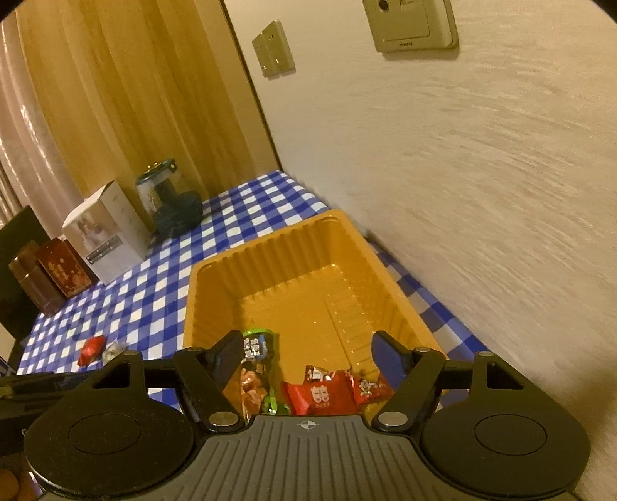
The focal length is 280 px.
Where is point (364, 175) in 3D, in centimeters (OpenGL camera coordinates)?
(7.1, 11.1, -33.6)

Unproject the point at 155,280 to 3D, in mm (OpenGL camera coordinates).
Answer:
(-292, -28, -506)

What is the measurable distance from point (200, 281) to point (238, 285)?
0.179ft

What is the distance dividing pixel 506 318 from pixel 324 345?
0.184 m

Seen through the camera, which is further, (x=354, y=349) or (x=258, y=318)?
(x=258, y=318)

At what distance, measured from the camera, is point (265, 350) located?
292 millimetres

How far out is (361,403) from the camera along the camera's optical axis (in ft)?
0.728

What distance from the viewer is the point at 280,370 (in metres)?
0.289

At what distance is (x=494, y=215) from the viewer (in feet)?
0.557

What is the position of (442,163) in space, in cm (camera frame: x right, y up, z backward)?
(10.6, 8.0, -19.9)

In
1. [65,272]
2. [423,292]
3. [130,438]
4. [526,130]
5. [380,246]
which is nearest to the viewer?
[130,438]

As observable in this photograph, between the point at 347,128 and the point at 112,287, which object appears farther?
the point at 112,287

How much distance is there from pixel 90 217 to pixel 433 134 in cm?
62.3

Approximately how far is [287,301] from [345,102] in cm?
25.0

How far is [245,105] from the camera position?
0.616 meters

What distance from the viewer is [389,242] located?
355 mm

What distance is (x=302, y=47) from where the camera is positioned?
292 mm

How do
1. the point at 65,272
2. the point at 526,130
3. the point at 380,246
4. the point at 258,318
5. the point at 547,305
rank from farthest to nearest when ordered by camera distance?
the point at 65,272, the point at 380,246, the point at 258,318, the point at 547,305, the point at 526,130

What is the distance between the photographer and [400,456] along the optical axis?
0.148 ft

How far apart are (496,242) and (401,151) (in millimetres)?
120

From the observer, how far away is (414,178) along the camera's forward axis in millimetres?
243

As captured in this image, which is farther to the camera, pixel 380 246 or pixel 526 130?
pixel 380 246

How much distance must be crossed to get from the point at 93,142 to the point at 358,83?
634mm
